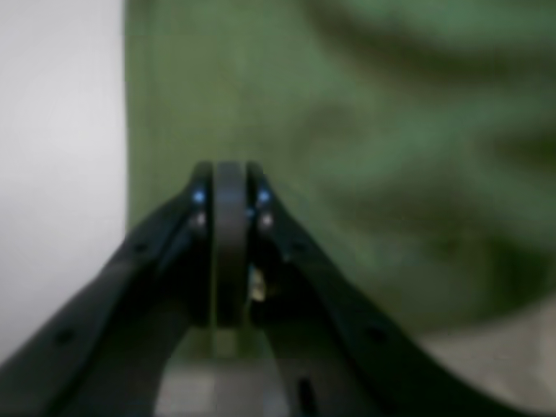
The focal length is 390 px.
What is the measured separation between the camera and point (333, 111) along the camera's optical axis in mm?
148

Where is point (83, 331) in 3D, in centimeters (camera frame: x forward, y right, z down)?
(5.9, -3.1, 2.0)

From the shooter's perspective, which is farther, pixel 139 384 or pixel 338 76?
pixel 338 76

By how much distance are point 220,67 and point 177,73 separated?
0.016 metres

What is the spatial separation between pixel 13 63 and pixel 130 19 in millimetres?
49

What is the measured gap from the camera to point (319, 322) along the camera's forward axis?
0.071 meters

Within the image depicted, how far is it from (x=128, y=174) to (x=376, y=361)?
0.114m

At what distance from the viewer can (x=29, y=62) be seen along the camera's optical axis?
14.0 centimetres

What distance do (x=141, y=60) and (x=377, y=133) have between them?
0.092m

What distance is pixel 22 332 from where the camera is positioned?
0.446 feet

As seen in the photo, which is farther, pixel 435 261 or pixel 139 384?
pixel 435 261

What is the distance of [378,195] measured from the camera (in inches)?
5.73

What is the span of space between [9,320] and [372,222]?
0.458ft

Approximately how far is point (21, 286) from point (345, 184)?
0.127m

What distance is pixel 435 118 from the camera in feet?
0.494

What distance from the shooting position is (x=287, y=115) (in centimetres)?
14.5

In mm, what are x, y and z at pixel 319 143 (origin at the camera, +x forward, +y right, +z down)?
(145, 14, -24)

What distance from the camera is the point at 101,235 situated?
0.141 m

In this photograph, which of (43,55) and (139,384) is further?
(43,55)

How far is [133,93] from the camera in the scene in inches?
5.63

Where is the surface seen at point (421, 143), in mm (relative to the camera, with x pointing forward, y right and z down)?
(149, 51, -24)
